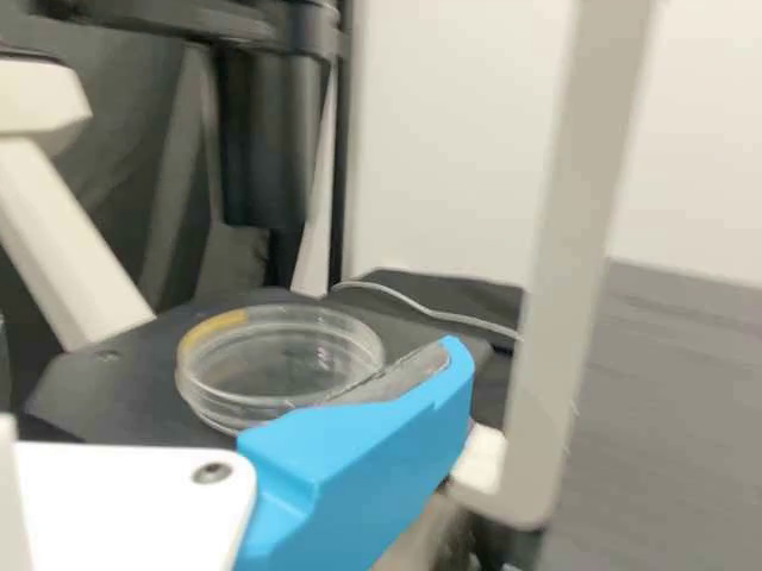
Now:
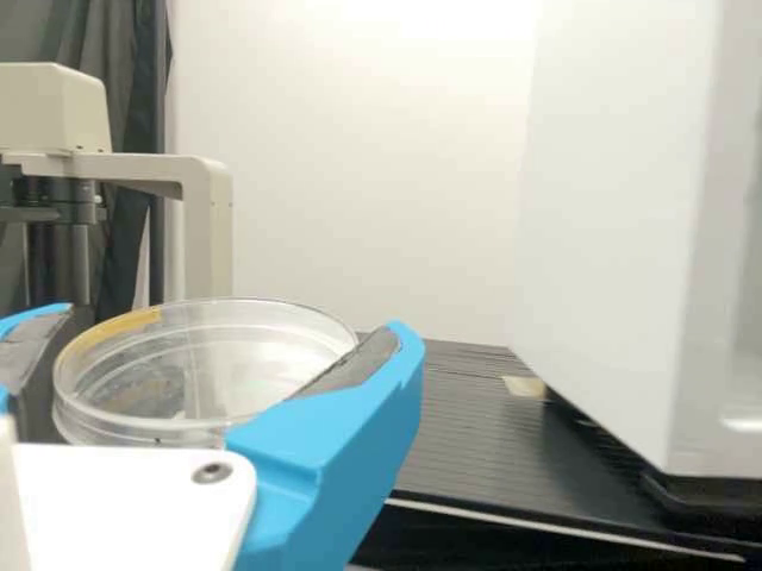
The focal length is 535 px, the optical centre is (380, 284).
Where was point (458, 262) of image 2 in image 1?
out of view
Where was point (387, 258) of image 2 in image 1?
[652, 157]
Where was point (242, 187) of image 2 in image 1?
[454, 55]
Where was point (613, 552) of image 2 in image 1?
out of view
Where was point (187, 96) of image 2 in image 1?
out of view
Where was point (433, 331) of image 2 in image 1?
[709, 263]
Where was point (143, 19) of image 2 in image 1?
out of view
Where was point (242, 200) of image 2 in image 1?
[452, 73]
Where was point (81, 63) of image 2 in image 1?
out of view
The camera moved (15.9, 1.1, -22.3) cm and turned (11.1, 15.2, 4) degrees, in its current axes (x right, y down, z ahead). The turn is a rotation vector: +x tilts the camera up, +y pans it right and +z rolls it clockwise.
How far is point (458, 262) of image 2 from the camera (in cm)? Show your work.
Same point in image 1: out of view, so can't triangulate
Estimated depth ≈ 113.2 cm
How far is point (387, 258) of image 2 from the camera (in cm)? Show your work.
Same point in image 1: (652, 157)
Lens distortion: small
With the camera's turn undone = (652, 157) rotated by (-11.1, -15.2, -4) degrees = (482, 258)
Disparity in x = 482 − 387 = 95 px
Pixels from centre = 482 − 380 = 102 px
Depth = (focal length × move right − pixels from centre × move ahead) ÷ disparity = (535 × 15.9 − 102 × (-22.3)) ÷ 95 = (8506.5 − (-2274.6)) ÷ 95 = 10781.1 ÷ 95 = 113.5 cm
